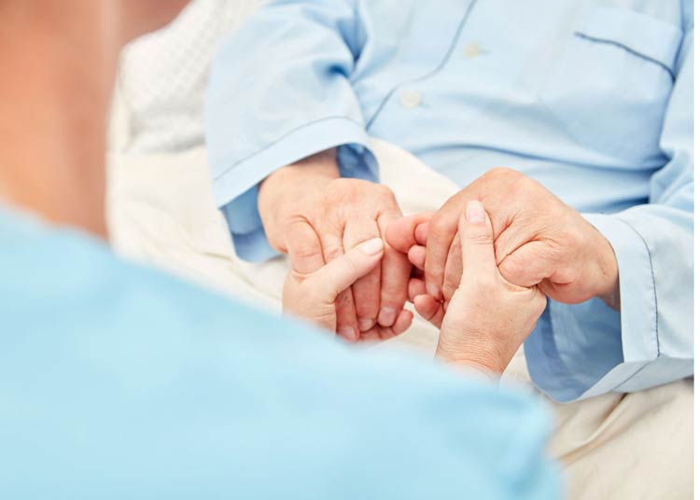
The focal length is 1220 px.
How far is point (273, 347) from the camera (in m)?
0.503
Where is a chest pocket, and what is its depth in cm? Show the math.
Pixel: (615, 82)
Edge pixels: (600, 151), (630, 11)
Size in the image = √((630 - 600)² + (151 - 11)²) = 143 px
Physical size ≈ 11.4 cm
Depth = focal length × physical size / size in the image = 1220 × 11.4 / 143 = 97.3 cm
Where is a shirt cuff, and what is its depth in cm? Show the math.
Pixel: (599, 328)
Edge pixels: (558, 399), (644, 243)
Size in the image = √((644 - 558)² + (399 - 243)²) = 178 px
Physical size ≈ 13.1 cm
Depth = focal length × physical size / size in the image = 1220 × 13.1 / 178 = 89.8 cm
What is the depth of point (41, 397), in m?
0.489
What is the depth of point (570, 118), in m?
0.968
